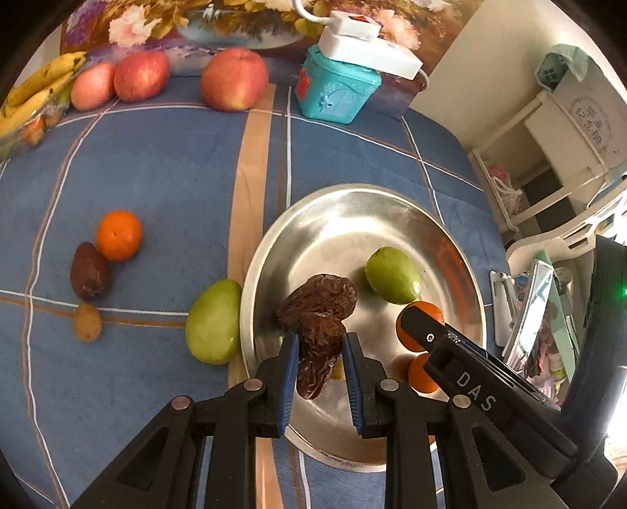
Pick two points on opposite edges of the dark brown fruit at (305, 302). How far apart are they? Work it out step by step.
Actual size ≈ 5.4 cm
Opposite edges: (277, 309), (356, 291)
Size in pixels = √((356 − 277)² + (309 − 291)²) = 81 px
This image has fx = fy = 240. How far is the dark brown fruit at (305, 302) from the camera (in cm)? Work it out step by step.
Depth = focal length × actual size ÷ size in pixels = 240 × 5.4 ÷ 81 = 16.0 cm
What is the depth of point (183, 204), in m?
0.16
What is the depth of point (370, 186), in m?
0.19
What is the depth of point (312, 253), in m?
0.19
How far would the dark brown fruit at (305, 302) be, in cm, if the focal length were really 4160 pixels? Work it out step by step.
Depth = focal length × actual size ÷ size in pixels = 4160 × 5.4 ÷ 81 = 277.3 cm
